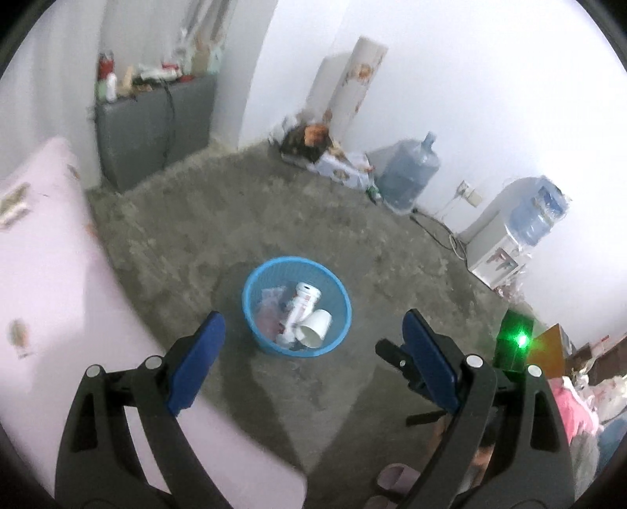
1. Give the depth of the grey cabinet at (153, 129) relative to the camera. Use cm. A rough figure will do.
71 cm
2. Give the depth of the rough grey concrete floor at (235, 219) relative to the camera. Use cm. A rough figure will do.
89 cm
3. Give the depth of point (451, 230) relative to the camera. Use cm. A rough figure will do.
143 cm
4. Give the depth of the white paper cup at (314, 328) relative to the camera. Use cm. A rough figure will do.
52 cm
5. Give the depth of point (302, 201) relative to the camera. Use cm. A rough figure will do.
108 cm
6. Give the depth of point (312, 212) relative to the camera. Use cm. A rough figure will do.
106 cm
